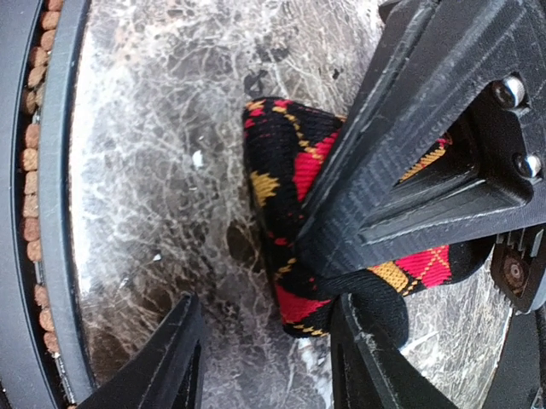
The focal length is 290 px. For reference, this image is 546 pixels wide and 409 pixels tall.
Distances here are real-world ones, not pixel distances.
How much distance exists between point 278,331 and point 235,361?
0.067 ft

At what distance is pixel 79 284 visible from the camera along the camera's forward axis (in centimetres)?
7.7

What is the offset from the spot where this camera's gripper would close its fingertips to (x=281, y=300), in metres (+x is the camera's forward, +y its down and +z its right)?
(0.004, -0.001, 0.004)

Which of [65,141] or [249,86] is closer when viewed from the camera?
[65,141]

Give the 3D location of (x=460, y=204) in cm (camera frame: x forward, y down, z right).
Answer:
(6.7, 0.0, 5.3)

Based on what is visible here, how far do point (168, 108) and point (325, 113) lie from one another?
1.92 inches

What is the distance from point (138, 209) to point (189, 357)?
47mm

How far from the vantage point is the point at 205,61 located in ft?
0.30

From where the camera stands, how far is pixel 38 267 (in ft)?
0.26

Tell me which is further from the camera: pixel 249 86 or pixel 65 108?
pixel 249 86

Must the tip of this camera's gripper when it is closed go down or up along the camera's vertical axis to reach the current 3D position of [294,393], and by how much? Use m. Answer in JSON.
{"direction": "down", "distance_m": 0.053}

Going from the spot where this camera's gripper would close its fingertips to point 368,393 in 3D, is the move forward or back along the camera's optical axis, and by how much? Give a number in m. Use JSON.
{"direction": "back", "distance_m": 0.033}

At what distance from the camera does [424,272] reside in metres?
0.11

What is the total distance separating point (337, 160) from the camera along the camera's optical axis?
2.66 inches

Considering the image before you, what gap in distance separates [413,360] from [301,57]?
172 millimetres

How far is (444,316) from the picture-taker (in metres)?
0.15

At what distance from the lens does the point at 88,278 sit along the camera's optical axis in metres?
0.08

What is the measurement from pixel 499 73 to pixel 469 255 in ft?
0.38

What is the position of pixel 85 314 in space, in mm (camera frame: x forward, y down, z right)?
(78, 35, -58)

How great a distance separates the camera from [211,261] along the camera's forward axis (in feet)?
0.31

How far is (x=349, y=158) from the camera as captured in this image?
0.06 m

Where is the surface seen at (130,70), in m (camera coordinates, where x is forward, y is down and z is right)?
(0.081, -0.044, -0.043)

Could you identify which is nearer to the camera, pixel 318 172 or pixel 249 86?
pixel 318 172

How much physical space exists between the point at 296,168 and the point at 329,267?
27 millimetres

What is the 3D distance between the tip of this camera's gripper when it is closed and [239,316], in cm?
2.3
